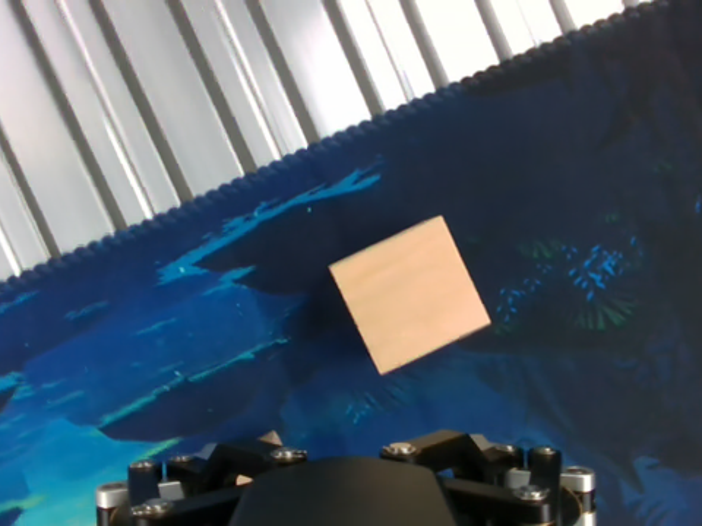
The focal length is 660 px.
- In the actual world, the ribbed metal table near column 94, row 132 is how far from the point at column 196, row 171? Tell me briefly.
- Around 2.4 inches.
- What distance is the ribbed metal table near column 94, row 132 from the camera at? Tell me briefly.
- 14.8 inches from the camera.
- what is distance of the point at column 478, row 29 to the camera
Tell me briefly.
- I'd say 15.2 inches.
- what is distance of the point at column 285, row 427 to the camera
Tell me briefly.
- Close to 15.0 inches.
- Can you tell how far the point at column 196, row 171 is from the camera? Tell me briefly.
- Approximately 14.9 inches.
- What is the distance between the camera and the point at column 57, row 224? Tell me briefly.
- That's 14.7 inches.
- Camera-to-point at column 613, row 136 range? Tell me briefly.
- It's 15.3 inches away.
